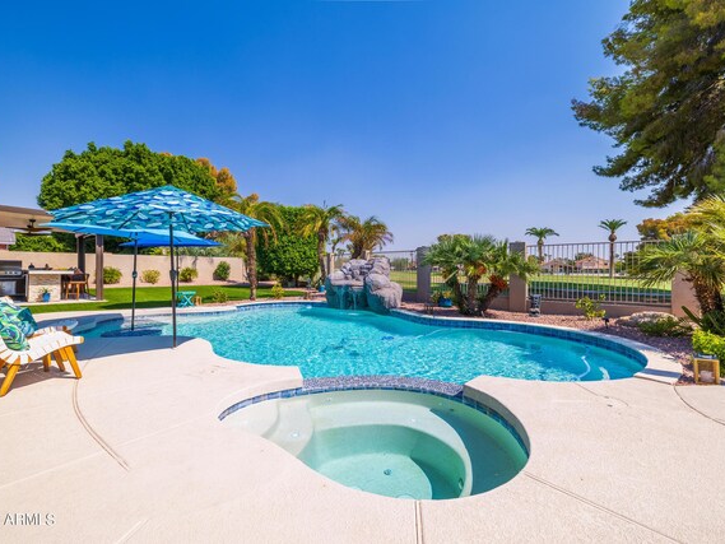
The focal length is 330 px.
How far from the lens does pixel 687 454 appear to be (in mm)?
2576

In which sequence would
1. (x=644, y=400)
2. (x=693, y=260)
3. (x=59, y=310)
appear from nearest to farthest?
(x=644, y=400)
(x=693, y=260)
(x=59, y=310)

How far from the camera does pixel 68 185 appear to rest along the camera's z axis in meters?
22.5

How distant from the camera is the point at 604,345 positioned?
7344mm

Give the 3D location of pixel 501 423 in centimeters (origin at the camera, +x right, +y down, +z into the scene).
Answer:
(156, 170, 366)

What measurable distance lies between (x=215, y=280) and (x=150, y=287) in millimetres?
5425

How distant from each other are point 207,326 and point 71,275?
29.4ft

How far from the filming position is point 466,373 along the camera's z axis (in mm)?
6111

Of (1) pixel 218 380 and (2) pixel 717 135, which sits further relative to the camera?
(2) pixel 717 135

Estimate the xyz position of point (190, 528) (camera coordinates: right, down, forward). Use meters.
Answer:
(-0.97, 1.44, 1.89)

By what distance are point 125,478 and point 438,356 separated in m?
6.04

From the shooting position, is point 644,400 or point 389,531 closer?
point 389,531

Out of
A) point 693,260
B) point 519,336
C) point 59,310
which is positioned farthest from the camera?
point 59,310

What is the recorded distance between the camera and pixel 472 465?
3.22m

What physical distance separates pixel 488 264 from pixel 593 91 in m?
10.4

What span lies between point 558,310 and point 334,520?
1152cm

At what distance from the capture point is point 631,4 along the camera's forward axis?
12379mm

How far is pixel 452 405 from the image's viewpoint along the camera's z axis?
4309mm

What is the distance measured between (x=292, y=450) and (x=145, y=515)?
159 centimetres

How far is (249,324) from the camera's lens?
36.1 ft

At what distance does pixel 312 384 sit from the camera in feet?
15.3

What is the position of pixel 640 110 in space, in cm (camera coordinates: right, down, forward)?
(975, -567, 1131)

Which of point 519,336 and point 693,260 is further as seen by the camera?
point 519,336
